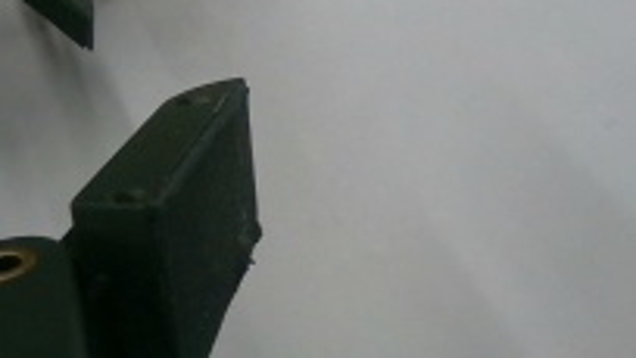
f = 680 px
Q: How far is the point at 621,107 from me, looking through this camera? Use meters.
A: 0.210 meters
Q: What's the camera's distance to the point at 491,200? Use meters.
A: 0.207 meters
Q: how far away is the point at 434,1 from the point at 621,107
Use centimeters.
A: 8.8 centimeters
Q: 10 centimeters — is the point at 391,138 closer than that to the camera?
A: nope
